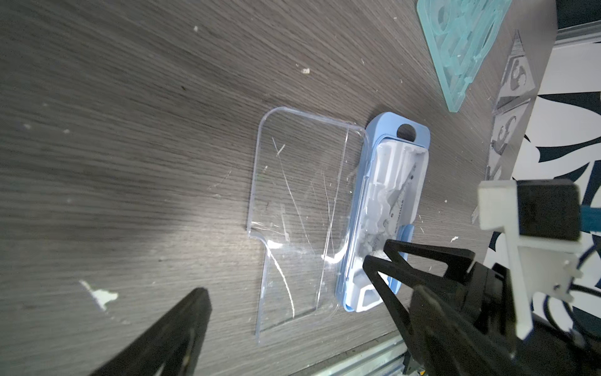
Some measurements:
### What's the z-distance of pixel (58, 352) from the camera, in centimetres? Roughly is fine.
That's 11 cm.

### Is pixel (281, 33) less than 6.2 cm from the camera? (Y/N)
N

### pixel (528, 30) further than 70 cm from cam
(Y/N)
N

